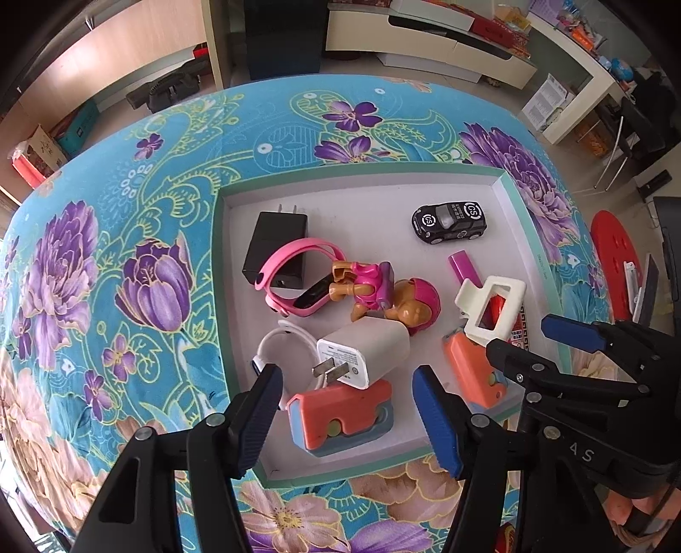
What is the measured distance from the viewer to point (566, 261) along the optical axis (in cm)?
24.0

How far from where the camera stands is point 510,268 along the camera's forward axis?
224mm

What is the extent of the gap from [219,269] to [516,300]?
21.2 cm

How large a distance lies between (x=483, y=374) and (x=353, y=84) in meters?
0.360

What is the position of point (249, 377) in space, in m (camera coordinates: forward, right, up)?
(0.176, -0.070, -0.057)

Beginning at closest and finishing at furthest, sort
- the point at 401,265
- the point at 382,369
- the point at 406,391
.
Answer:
the point at 382,369 → the point at 406,391 → the point at 401,265

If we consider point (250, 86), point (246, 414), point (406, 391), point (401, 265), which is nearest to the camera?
point (246, 414)

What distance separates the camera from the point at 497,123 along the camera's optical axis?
0.920 feet

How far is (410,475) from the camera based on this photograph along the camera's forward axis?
172 mm

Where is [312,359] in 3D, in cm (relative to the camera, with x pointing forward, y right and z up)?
(18.4, -2.4, -4.3)

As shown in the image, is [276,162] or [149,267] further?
[276,162]

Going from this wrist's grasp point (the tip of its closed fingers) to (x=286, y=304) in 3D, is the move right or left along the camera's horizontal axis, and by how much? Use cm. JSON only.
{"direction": "left", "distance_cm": 3.9}

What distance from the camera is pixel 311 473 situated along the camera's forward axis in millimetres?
155

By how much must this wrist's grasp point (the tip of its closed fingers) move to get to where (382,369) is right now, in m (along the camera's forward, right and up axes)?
(0.013, 0.021, -0.005)

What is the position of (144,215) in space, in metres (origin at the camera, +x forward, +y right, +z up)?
(0.192, -0.200, 0.083)

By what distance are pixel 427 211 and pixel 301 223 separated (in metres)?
0.106

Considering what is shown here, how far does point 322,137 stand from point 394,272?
0.160 m

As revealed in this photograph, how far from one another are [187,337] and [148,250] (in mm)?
96

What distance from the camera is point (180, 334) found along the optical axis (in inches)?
7.06

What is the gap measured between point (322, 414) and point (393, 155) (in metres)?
0.245

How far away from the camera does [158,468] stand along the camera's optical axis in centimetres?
4.8

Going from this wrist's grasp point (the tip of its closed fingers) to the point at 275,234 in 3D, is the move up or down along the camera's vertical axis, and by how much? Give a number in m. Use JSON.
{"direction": "up", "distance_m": 0.081}

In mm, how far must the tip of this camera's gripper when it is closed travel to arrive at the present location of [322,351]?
29

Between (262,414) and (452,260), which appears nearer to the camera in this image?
(262,414)

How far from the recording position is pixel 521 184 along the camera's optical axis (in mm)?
255

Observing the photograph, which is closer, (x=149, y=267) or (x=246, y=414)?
(x=246, y=414)

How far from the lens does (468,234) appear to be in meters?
0.213
